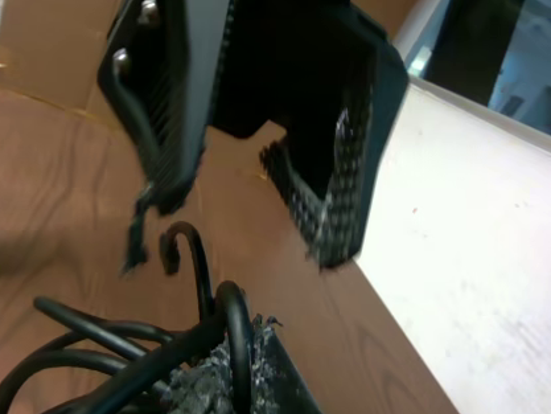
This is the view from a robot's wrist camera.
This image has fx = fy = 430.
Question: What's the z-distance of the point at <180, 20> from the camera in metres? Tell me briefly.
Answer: Roughly 0.119 meters.

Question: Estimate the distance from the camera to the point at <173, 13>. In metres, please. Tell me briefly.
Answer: Looks like 0.120 meters.

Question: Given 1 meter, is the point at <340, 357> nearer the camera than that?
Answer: Yep.

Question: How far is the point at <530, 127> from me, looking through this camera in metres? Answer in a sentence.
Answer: It's 0.688 meters away.

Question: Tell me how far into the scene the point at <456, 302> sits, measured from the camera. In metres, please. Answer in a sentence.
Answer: The depth is 0.691 meters.

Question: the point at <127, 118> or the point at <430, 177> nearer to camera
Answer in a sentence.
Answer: The point at <127, 118> is closer to the camera.

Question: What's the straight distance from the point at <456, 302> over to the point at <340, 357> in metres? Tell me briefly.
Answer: Best guess: 0.217 meters.

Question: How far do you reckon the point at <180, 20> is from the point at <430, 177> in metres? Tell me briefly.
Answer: Roughly 0.766 meters.

